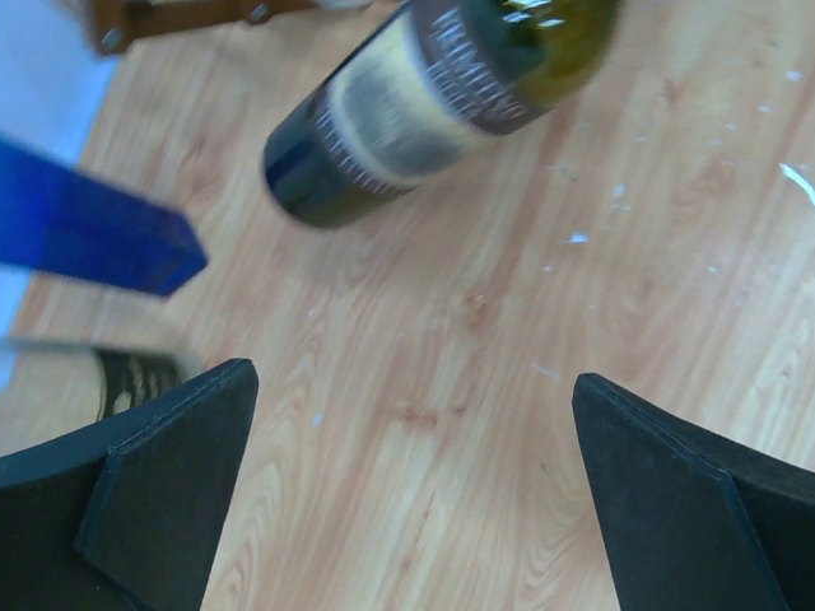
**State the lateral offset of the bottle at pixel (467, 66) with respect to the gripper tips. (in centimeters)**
right: 1.8 cm

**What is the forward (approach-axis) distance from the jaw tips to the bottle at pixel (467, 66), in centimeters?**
about 12.7 cm

